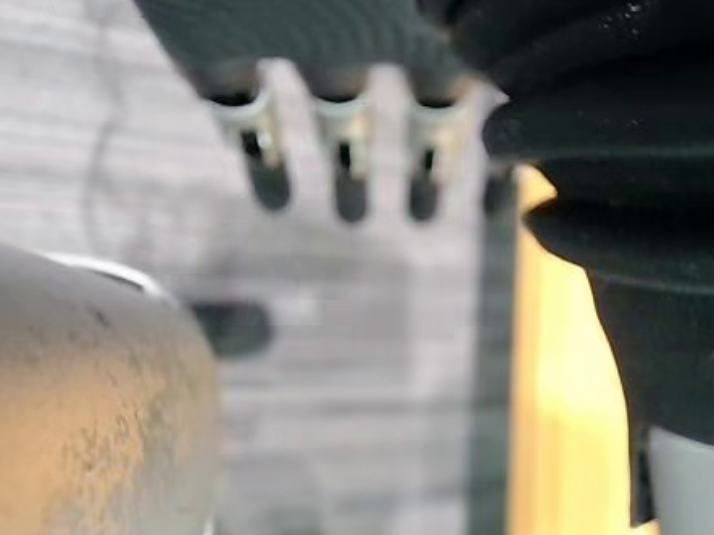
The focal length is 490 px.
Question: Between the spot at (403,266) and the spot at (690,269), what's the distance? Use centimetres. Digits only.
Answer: 55.6

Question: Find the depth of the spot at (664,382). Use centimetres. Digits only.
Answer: 7.4

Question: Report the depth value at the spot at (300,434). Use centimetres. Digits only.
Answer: 54.8

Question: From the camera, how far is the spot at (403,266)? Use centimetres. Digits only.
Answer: 61.4

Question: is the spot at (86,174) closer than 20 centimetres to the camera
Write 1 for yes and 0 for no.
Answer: 0

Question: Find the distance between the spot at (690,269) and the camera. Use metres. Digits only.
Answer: 0.058

